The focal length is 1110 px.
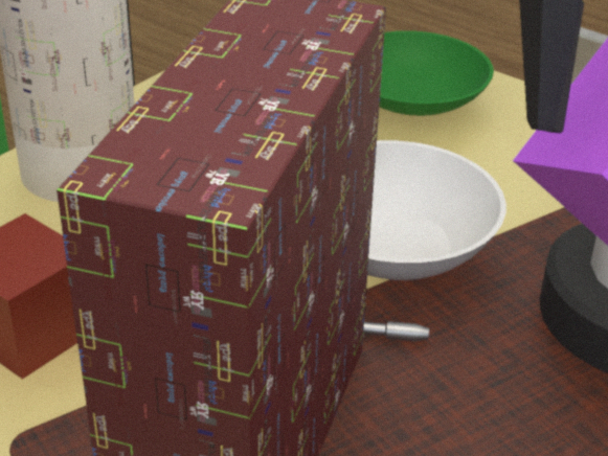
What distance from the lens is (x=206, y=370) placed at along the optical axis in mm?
380

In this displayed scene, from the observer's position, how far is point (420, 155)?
68.7 centimetres

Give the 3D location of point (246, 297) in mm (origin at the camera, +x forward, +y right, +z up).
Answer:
(355, -18, -22)

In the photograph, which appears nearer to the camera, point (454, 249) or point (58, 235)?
point (58, 235)

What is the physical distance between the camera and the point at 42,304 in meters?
0.556

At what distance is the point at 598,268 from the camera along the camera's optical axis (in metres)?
0.582

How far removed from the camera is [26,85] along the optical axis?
65.1 cm

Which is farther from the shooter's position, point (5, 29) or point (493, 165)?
point (493, 165)

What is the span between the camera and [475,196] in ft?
2.178

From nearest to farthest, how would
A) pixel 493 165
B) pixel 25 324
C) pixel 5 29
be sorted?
pixel 25 324
pixel 5 29
pixel 493 165

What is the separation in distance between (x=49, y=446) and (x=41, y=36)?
0.236m

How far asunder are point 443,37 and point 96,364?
1.685 feet

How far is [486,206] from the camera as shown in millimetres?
653

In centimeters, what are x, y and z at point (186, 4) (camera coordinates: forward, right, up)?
(273.8, -28.8, 54.9)

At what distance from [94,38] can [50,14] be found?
2.9cm

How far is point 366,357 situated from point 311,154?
8.29 inches

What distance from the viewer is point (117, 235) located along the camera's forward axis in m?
0.357
